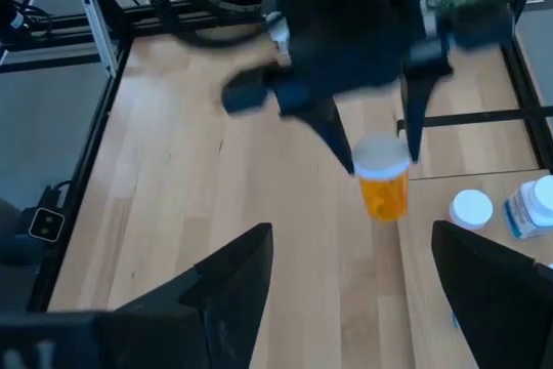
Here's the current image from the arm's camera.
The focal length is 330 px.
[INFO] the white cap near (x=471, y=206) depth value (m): 0.331
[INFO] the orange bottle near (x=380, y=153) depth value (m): 0.251
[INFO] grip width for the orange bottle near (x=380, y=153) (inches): 1.4
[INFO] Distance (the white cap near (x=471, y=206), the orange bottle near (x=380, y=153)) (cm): 13.9
